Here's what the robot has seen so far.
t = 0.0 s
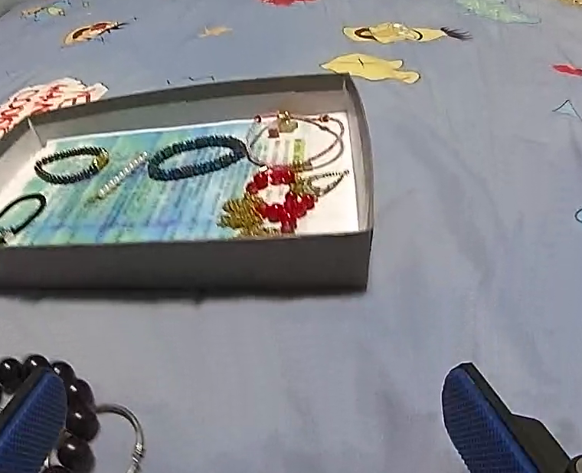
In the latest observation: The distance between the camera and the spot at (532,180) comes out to 0.286 m.
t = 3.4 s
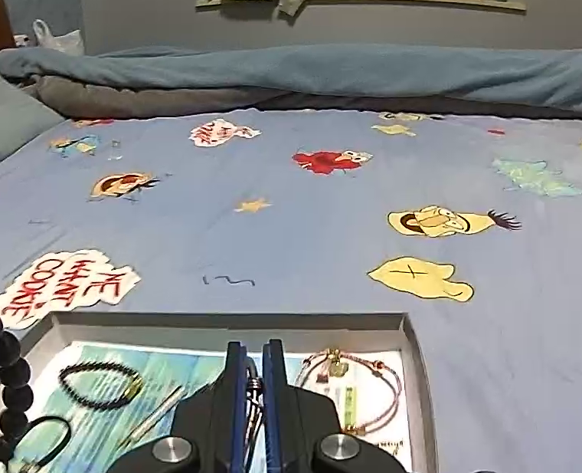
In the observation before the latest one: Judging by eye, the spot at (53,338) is 0.213 m from the camera.
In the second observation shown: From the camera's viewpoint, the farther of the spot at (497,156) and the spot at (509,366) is the spot at (497,156).
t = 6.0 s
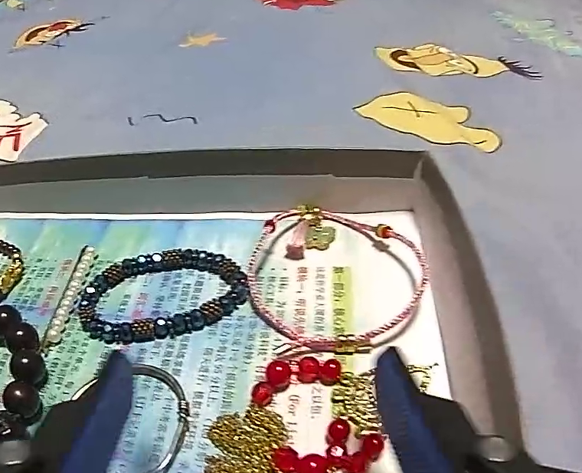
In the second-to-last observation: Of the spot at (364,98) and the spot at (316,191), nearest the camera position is the spot at (316,191).
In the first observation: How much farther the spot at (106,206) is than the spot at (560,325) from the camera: 0.107 m.
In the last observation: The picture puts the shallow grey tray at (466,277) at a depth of 0.157 m.
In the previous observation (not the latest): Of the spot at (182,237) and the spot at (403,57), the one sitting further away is the spot at (403,57).
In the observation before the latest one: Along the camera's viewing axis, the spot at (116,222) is 0.593 m out.
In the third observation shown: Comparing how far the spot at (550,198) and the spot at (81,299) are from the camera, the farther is the spot at (550,198).
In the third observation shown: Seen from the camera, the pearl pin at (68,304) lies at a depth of 0.184 m.
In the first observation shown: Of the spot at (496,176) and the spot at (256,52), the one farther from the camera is the spot at (256,52).
